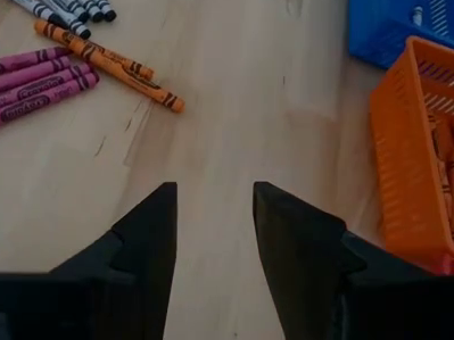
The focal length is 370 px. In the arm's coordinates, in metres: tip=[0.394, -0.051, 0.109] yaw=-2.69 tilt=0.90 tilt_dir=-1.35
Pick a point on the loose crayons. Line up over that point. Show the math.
Loose crayons: at (54, 35)
Going straight down, the gripper lands at: (151, 269)
Error right in the image ~ -0.075 m
Error up in the image ~ 0.140 m
Image right, in the arm's axes = (cos(yaw), sin(yaw)) = (cos(-2.69), sin(-2.69)) = (-0.900, -0.436)
Image up, in the arm's axes = (-sin(yaw), cos(yaw)) = (0.436, -0.900)
Move = error right * image right + error up * image up = -0.075 * (-0.900, -0.436) + 0.140 * (0.436, -0.900) = (0.129, -0.093) m
Goal = tip + move = (0.394, -0.051) + (0.129, -0.093) = (0.523, -0.144) m
Distance to move = sqrt(0.129**2 + (-0.093)**2) = 0.159 m
Lined up to begin with (within 0.02 m)? 0.159 >= 0.02, so no
